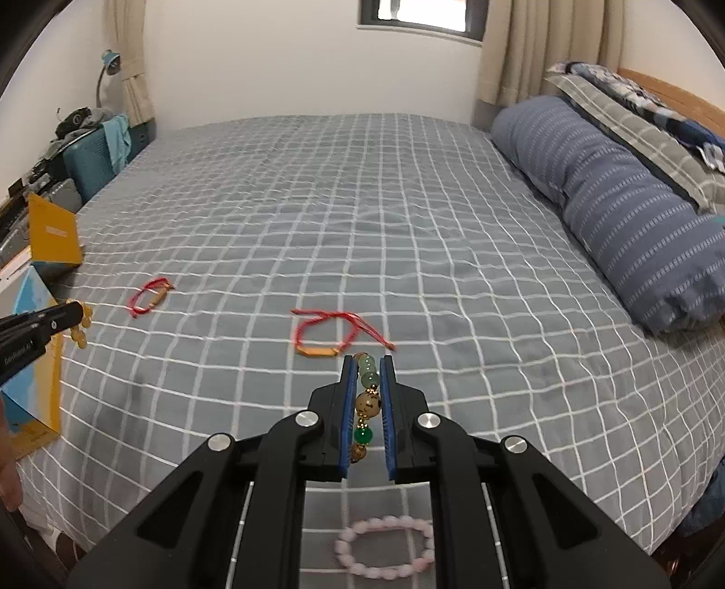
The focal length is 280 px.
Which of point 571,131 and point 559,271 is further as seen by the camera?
point 571,131

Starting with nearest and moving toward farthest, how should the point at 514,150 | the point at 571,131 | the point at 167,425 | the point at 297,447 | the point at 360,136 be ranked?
the point at 297,447
the point at 167,425
the point at 571,131
the point at 514,150
the point at 360,136

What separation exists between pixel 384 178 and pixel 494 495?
2.167 feet

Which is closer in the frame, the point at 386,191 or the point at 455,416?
the point at 455,416

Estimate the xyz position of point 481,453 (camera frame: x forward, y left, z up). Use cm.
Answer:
(6.3, -3.2, -4.4)

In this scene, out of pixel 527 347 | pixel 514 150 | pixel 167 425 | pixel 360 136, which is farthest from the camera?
pixel 360 136

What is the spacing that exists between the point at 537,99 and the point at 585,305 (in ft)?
2.393

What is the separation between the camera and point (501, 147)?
2.537ft

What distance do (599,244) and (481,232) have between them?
9.40 inches

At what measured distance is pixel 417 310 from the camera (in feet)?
1.052

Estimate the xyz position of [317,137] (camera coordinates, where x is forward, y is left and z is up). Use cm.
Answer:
(80.8, 15.1, 50.8)

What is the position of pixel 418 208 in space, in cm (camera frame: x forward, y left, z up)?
(53.0, -11.0, 17.0)

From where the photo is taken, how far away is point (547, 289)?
0.355 meters

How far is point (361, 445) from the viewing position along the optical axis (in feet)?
0.335

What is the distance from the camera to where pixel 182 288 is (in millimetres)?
338

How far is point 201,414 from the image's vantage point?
218 millimetres

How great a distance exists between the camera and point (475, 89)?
83.3 cm

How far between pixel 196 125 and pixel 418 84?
96.0 cm

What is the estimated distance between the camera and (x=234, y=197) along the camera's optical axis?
0.551 m

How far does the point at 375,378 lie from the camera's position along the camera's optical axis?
115mm

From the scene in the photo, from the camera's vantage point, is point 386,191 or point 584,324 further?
point 386,191

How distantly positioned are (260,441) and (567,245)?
61.8 cm

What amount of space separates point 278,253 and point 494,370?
0.329m
